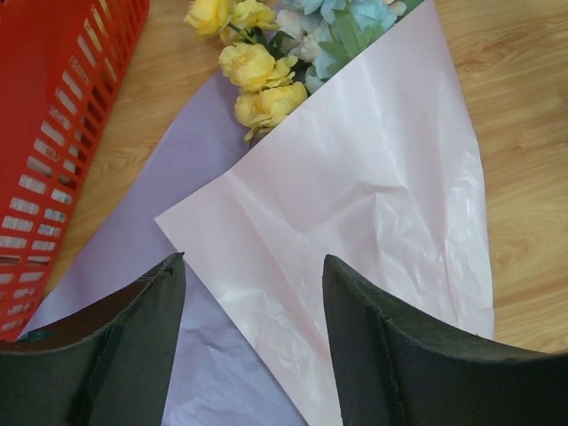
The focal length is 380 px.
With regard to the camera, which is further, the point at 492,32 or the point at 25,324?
the point at 492,32

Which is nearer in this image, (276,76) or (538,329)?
(276,76)

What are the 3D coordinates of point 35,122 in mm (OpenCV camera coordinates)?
(-182, -66, 267)

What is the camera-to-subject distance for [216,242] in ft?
1.171

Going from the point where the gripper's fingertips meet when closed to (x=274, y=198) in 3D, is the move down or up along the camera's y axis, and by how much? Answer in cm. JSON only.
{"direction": "up", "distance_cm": 3.3}

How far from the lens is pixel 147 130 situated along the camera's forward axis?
395 millimetres

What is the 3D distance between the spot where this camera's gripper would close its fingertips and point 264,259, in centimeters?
21.8

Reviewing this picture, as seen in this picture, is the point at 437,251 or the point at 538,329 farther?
the point at 538,329

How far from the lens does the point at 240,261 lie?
0.361 metres

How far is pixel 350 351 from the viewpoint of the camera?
0.108 meters

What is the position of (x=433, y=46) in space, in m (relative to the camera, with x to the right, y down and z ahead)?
(0.130, -0.146, 0.346)

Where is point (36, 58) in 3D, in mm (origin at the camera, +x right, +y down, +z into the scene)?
(-169, -106, 249)

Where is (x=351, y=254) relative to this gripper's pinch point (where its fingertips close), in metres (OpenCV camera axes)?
(0.071, 0.018, 0.195)

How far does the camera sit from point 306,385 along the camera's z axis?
336 mm

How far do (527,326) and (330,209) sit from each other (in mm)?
215

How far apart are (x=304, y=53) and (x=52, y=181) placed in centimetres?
24.7

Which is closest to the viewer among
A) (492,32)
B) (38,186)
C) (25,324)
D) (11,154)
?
(11,154)

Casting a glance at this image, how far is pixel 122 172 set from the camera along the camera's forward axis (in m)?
0.385

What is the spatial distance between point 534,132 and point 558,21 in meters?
0.135

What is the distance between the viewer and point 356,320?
4.00 inches

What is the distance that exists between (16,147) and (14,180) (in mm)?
25

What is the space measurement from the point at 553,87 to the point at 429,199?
0.216 meters

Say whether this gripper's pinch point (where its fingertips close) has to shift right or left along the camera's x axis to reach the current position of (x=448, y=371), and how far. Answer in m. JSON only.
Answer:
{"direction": "right", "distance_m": 0.036}

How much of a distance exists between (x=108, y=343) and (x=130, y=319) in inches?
0.51

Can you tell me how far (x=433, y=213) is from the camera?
1.108 ft

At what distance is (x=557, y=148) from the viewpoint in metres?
0.407

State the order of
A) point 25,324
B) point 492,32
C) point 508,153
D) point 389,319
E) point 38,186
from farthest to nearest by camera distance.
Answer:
point 492,32 → point 508,153 → point 25,324 → point 38,186 → point 389,319
